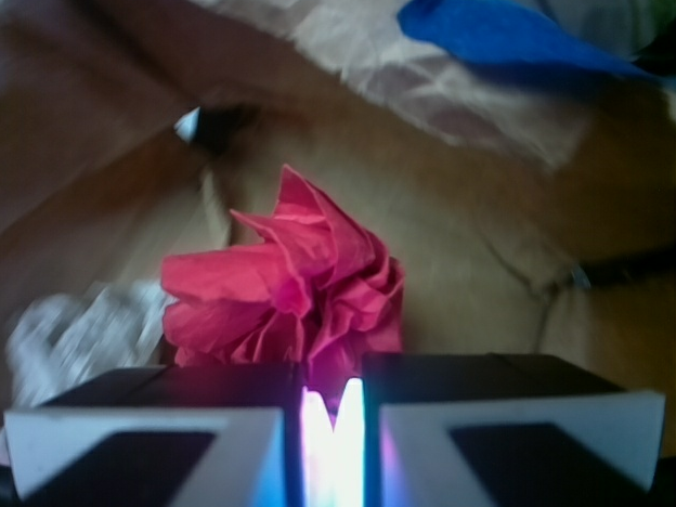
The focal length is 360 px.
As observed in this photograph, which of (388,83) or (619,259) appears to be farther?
(619,259)

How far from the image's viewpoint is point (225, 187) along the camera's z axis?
0.155 metres

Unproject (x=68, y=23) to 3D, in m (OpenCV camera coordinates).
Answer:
(-0.055, -0.048, 0.065)

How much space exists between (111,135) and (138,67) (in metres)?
0.026

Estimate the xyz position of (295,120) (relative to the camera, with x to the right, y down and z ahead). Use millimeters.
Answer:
(-18, -57, 153)

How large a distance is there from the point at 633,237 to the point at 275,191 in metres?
0.126

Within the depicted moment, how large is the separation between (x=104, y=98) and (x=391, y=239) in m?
0.110

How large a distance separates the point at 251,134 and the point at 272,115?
0.51 inches

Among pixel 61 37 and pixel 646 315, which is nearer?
pixel 61 37

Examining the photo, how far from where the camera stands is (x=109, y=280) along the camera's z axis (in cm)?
14.3

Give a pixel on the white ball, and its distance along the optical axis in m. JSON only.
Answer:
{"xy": [66, 330], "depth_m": 0.105}

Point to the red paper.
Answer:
(287, 294)

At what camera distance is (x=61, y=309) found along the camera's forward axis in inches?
4.28

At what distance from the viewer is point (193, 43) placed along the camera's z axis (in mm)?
87

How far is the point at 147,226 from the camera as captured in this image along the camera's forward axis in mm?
152

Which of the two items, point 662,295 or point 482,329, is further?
point 482,329

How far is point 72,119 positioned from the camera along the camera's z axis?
91 millimetres

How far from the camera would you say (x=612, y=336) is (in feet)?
0.374

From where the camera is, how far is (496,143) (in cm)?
6.4
